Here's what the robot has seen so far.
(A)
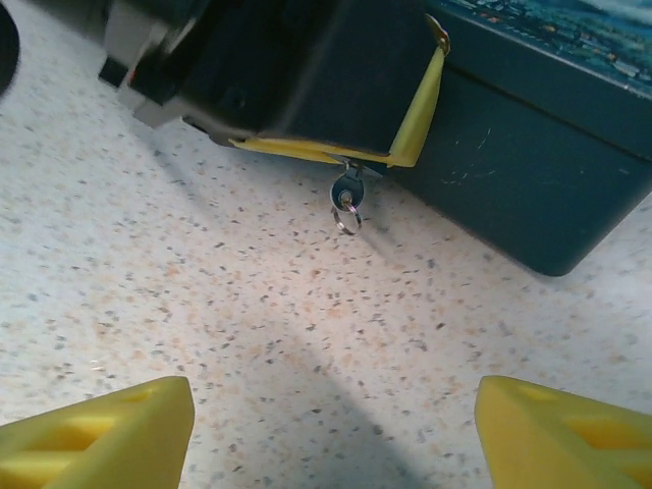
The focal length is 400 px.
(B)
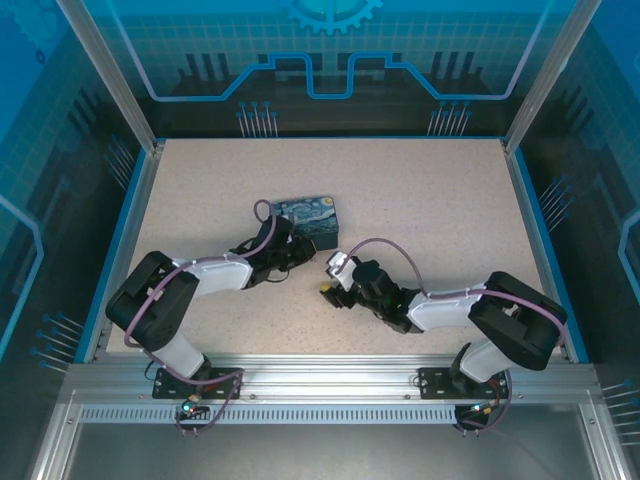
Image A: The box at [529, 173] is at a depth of 0.14 metres.
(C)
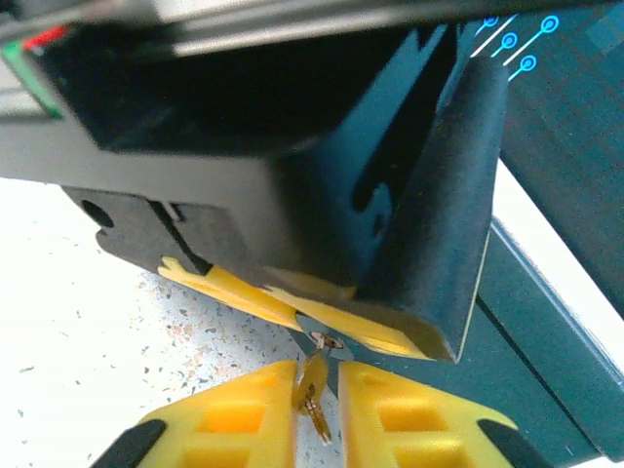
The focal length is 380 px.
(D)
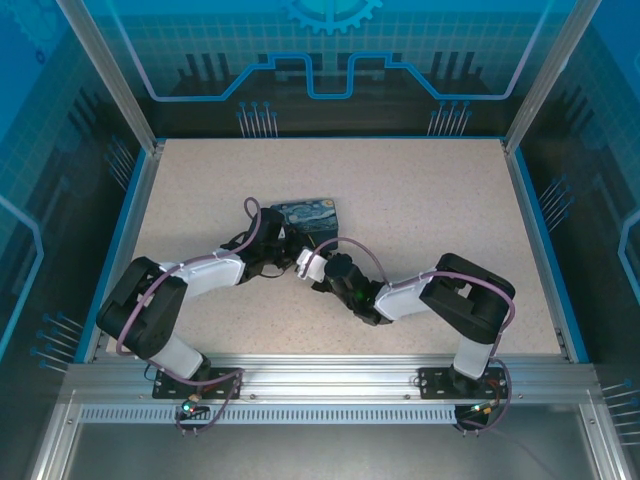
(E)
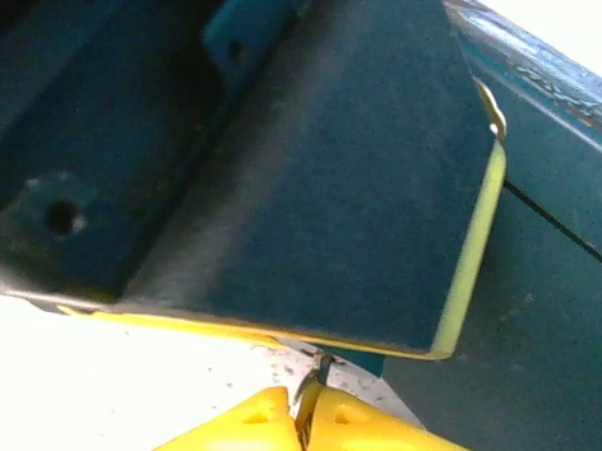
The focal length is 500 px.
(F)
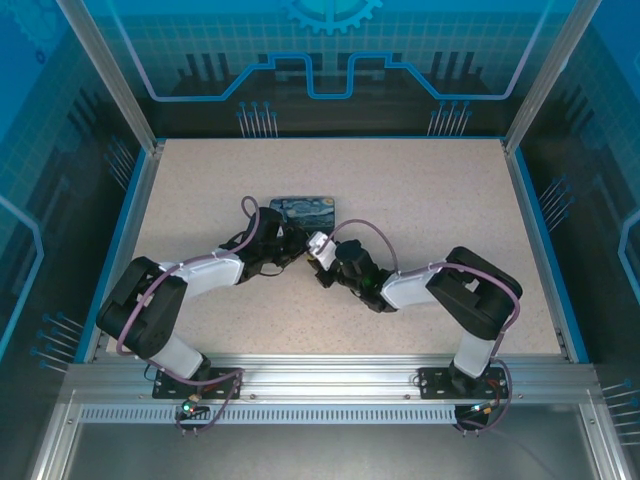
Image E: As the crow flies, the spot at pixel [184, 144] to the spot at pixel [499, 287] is 0.08 metres.
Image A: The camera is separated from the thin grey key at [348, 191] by 0.15 metres.
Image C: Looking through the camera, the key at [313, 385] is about 0.09 metres away.
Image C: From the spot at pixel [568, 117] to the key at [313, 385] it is 0.51 metres.
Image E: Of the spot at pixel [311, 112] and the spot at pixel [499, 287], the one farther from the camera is the spot at pixel [499, 287].
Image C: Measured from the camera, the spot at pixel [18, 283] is 0.13 metres away.
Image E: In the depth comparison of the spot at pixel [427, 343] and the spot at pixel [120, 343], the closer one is the spot at pixel [427, 343].
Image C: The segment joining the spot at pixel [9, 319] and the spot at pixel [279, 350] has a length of 0.10 metres.
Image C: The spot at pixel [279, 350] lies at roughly 0.17 metres from the camera.
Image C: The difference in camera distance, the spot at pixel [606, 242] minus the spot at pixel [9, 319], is 0.34 metres.
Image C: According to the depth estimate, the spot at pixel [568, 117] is 0.45 metres from the camera.
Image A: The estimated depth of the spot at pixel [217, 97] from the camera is 0.09 metres.
